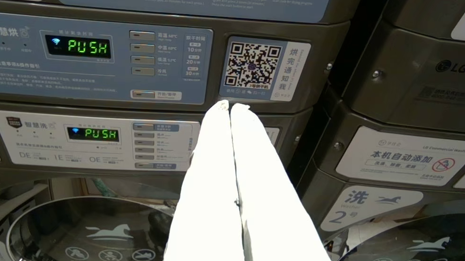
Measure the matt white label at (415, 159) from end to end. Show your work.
Real span ≈ 19.2 cm
Opposite edges: (346, 150), (462, 166)
Span in the image = √((462 - 346)² + (166 - 150)²) = 117 px
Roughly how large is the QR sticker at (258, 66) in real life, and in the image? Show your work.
Real span ≈ 6.1 cm
Opposite edges: (228, 62), (276, 69)
Span in the image = √((276 - 228)² + (69 - 62)²) = 49 px
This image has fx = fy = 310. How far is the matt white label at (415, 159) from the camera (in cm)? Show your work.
Distance from the camera = focal length × real span / span in the image = 310 × 19.2 / 117 = 50.9 cm
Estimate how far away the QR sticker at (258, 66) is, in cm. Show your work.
Distance from the camera = focal length × real span / span in the image = 310 × 6.1 / 49 = 38.6 cm
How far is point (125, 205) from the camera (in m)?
0.59
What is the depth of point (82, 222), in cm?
62.9
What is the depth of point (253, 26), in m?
0.35
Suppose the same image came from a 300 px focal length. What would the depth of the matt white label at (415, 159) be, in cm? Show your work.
Distance from the camera = focal length × real span / span in the image = 300 × 19.2 / 117 = 49.2 cm
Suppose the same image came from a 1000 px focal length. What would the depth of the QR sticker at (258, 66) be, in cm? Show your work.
Distance from the camera = focal length × real span / span in the image = 1000 × 6.1 / 49 = 124.5 cm
